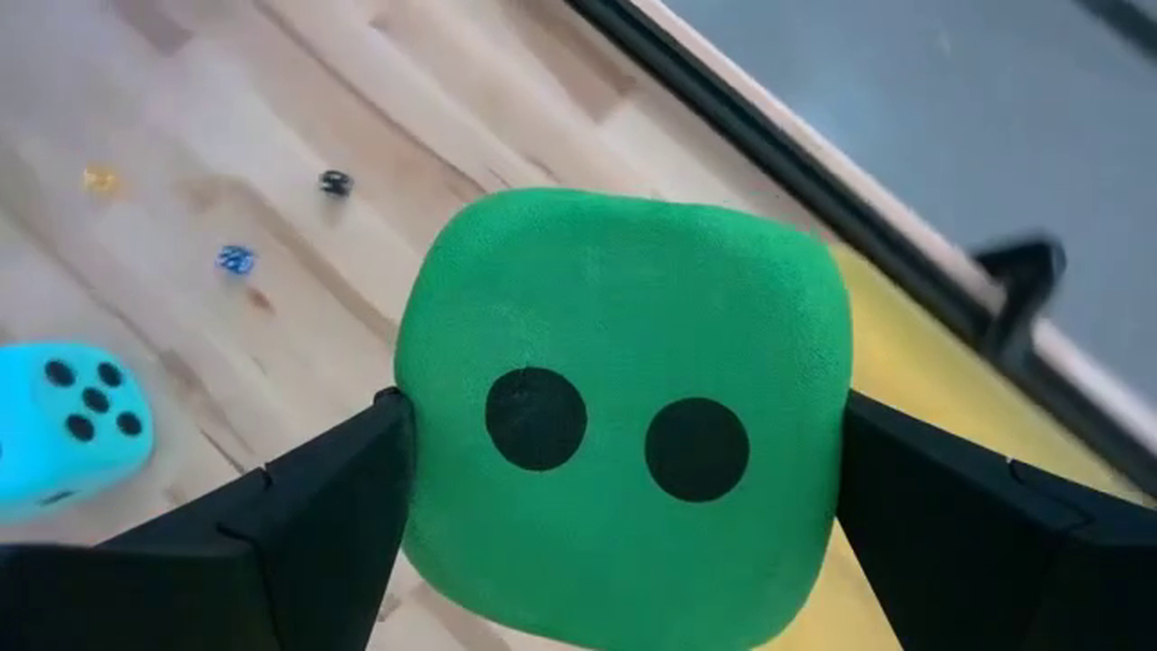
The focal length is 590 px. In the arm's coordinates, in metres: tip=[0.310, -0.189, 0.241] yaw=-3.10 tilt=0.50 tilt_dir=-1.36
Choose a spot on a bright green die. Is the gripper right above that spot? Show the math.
Bright green die: pixel (624, 344)
Going straight down, the gripper lands at: (633, 424)
Error right in the picture ≈ -0.001 m
Error up in the picture ≈ 0.013 m
Picture right, in the arm's axes = (cos(yaw), sin(yaw)) = (cos(-3.10), sin(-3.10)) = (-0.999, -0.042)
Picture up, in the arm's axes = (-sin(yaw), cos(yaw)) = (0.042, -0.999)
Move = error right × picture right + error up × picture up = -0.001 × (-0.999, -0.042) + 0.013 × (0.042, -0.999) = (0.002, -0.013) m
Target = tip + move = (0.310, -0.189) + (0.002, -0.013) = (0.312, -0.202) m
Distance to move = √(0.002² + (-0.013)²) = 0.013 m
Lined up (within 0.02 m)? 0.013 < 0.02, so yes
